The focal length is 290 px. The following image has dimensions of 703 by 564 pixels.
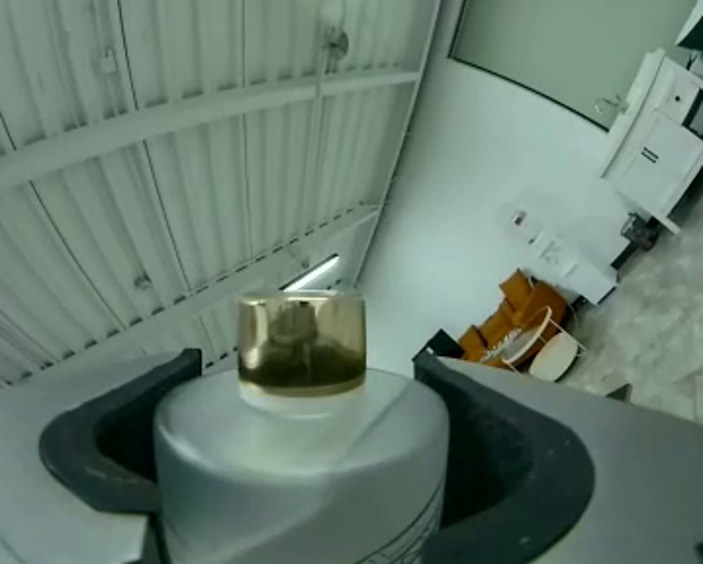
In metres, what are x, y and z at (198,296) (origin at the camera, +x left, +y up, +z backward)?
(1.521, -0.196, -2.774)

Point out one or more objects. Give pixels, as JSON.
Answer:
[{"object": "white bottle", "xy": [302, 549]}]

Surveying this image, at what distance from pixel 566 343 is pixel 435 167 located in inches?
91.00

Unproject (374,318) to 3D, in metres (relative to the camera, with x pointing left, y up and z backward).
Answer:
(-0.416, -0.643, -5.372)

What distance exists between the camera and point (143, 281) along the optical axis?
2.159 meters

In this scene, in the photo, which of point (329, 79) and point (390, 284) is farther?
point (390, 284)

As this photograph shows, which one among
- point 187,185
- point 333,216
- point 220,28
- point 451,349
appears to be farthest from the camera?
point 451,349

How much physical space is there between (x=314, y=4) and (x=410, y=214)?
9.524 feet

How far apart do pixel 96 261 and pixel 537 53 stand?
13.462 ft

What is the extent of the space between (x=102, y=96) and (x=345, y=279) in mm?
4805

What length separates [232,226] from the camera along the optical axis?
2513 millimetres

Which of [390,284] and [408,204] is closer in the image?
[408,204]

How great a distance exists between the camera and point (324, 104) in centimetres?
226.4

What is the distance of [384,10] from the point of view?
1926mm

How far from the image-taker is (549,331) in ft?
8.855

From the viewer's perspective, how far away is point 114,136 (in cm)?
109.3

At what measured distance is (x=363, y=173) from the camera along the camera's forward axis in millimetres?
3533

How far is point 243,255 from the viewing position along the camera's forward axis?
9.656ft
